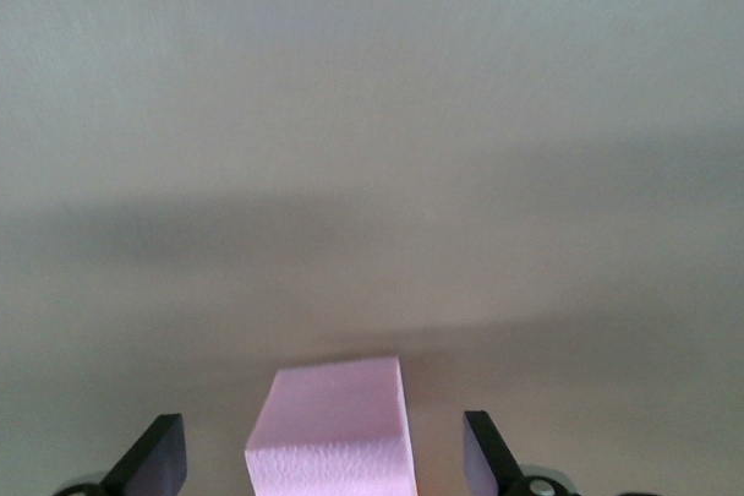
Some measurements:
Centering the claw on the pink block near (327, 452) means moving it 0.001 meters to the right and 0.013 meters down.
